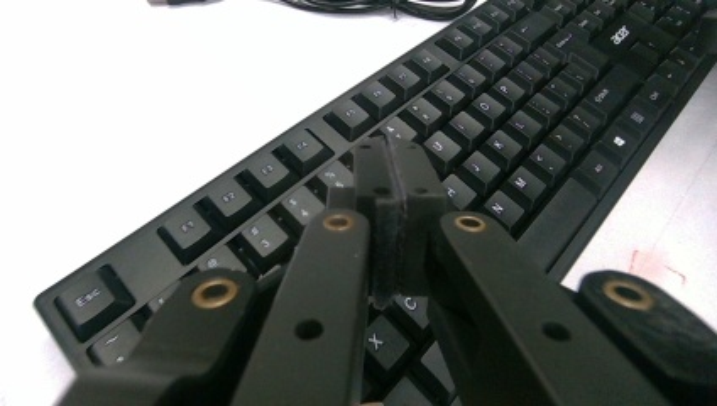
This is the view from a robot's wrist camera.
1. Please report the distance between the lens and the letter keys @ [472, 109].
Close to 181 mm.
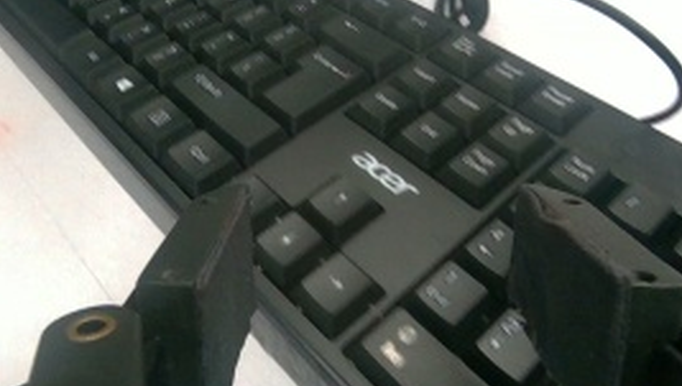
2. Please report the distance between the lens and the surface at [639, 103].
Close to 214 mm.
